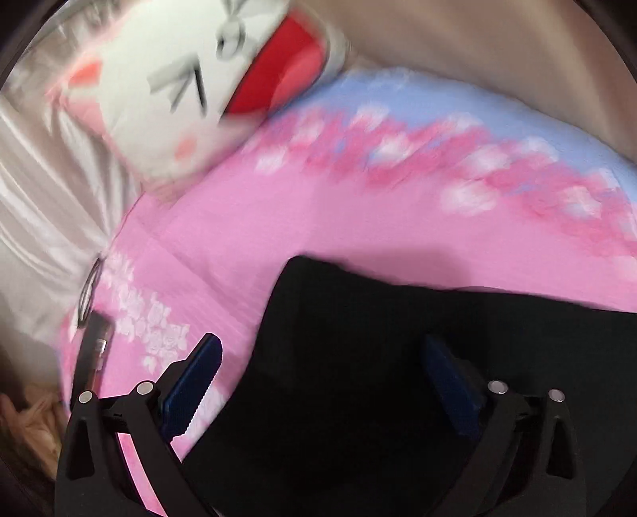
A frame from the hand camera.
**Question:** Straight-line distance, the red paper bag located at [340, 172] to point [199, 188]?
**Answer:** no red paper bag in this image

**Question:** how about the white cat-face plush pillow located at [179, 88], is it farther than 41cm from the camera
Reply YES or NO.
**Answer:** NO

